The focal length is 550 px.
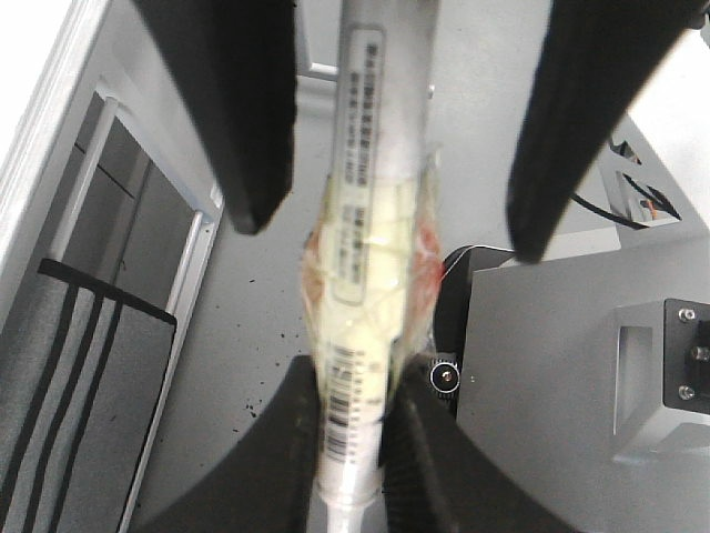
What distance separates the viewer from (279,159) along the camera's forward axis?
94 mm

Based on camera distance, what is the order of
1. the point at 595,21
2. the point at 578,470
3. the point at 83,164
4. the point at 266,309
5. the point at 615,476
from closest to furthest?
the point at 595,21
the point at 83,164
the point at 615,476
the point at 578,470
the point at 266,309

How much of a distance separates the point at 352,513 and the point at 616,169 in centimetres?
49.5

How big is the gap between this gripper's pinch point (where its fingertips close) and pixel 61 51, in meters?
0.291

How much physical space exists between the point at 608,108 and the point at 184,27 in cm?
5.5

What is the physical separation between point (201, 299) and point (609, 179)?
0.819 m

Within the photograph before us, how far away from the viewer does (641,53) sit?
6.4 centimetres

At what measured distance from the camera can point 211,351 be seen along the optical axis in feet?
3.532

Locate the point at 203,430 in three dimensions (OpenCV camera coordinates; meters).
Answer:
(-0.285, 0.349, 1.034)

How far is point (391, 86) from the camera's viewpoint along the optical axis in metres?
0.078

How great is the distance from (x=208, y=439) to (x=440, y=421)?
1.040 meters

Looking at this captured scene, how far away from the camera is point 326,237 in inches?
3.49

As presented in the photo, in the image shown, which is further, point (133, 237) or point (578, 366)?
point (133, 237)

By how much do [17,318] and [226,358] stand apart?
73.0cm

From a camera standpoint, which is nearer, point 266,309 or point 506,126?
point 266,309

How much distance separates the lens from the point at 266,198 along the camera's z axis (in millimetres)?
92

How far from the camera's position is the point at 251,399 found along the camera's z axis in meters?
1.052

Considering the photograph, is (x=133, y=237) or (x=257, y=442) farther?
(x=133, y=237)

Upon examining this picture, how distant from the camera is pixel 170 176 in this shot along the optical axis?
57.9cm

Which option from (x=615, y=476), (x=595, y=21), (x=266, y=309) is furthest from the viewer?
(x=266, y=309)

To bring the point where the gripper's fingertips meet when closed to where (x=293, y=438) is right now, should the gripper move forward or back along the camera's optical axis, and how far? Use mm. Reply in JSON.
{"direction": "back", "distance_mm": 35}

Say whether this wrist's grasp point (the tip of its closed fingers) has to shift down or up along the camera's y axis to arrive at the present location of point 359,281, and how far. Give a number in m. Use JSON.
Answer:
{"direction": "up", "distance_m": 0.027}

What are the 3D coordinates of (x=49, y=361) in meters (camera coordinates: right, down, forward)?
(-0.223, 0.085, 0.402)

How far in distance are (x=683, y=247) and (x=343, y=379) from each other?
1.579 feet

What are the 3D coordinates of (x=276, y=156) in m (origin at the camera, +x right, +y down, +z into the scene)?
(-0.013, -0.015, 0.093)

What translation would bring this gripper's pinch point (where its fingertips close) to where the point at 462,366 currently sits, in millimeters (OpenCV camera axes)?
(174, 167, 780)

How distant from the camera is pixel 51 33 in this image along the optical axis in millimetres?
307
